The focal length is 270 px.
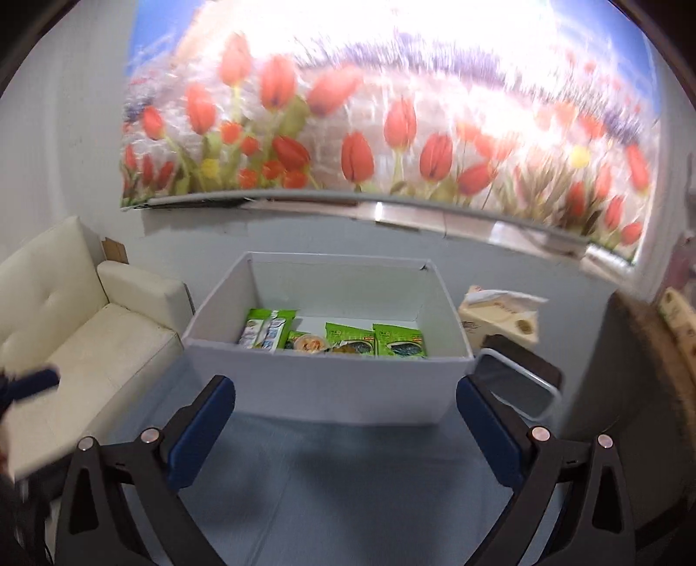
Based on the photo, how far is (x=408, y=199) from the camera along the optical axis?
46.7cm

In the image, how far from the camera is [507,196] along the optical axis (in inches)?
16.32

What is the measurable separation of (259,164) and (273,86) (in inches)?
6.67

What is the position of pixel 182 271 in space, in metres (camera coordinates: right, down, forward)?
(-0.530, -0.094, 0.767)

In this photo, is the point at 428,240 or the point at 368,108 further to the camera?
the point at 428,240

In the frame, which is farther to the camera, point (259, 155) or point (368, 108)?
point (259, 155)

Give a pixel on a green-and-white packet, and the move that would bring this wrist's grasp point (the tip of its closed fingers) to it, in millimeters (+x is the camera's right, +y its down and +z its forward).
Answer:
(267, 330), offset (-110, 7, 245)

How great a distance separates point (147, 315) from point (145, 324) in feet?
0.14

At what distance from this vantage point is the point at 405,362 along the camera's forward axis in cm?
22.7

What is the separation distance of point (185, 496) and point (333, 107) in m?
0.61

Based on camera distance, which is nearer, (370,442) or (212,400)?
(212,400)

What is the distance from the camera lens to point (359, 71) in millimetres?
338

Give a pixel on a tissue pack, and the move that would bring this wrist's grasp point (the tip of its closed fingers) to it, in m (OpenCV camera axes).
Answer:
[500,320], offset (0.229, -0.008, 0.213)

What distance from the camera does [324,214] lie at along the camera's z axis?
0.54m

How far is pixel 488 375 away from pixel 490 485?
0.499 feet

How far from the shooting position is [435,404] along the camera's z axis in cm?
26.6

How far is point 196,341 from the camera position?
234 millimetres

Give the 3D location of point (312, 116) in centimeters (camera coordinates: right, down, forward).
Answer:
(-5.6, -33.8, 40.6)

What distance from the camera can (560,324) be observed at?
0.48 metres
